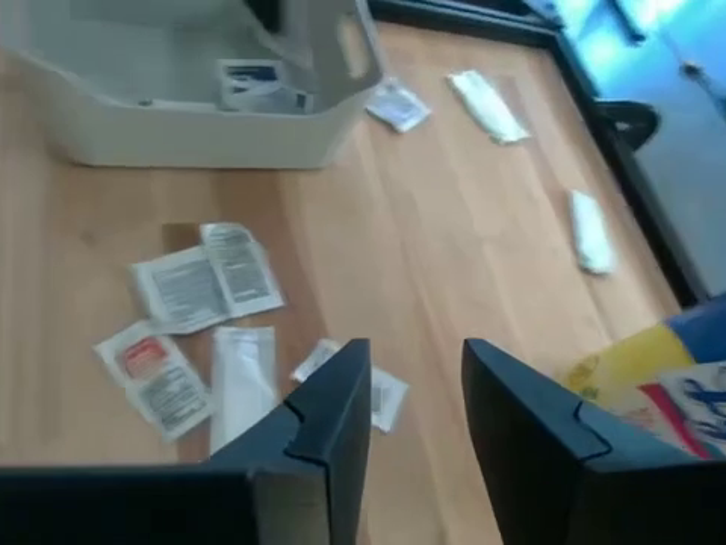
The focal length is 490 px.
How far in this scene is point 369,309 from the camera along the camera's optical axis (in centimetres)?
31.3

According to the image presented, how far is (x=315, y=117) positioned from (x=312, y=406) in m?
0.252

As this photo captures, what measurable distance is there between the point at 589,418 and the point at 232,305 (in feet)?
0.785

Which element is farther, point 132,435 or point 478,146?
point 478,146

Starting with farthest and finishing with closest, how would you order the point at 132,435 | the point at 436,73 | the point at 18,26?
the point at 436,73 → the point at 18,26 → the point at 132,435

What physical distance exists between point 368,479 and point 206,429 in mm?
90

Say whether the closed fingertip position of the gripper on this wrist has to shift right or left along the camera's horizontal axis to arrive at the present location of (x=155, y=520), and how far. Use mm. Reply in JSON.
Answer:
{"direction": "left", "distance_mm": 29}

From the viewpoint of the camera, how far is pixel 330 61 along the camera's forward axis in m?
0.357

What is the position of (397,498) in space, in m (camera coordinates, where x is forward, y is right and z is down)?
(0.264, 0.019, 0.123)

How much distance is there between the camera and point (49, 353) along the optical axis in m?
0.241

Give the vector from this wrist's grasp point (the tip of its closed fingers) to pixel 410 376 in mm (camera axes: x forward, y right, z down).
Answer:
(192, 16, 45)

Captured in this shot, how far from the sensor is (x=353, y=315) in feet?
1.006

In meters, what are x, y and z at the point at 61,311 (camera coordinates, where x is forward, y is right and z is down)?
(0.251, -0.153, 0.020)

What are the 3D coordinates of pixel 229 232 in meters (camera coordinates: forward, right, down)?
(0.302, -0.082, -0.025)

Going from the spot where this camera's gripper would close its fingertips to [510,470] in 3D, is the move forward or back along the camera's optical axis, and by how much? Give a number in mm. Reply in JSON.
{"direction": "back", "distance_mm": 32}

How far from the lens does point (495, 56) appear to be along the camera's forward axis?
1.635 feet

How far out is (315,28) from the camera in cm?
36.6

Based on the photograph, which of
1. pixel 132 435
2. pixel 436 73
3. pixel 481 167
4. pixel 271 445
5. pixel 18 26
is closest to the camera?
pixel 271 445

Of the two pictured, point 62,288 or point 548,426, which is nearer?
point 548,426

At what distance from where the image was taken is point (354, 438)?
78 mm

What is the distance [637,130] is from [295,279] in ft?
1.317

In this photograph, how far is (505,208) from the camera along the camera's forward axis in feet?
1.309

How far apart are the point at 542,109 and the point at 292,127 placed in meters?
0.297

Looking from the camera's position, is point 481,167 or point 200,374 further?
point 481,167

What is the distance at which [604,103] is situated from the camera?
48.2cm

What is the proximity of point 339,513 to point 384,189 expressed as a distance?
31.2cm

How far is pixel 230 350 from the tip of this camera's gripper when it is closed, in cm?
18.5
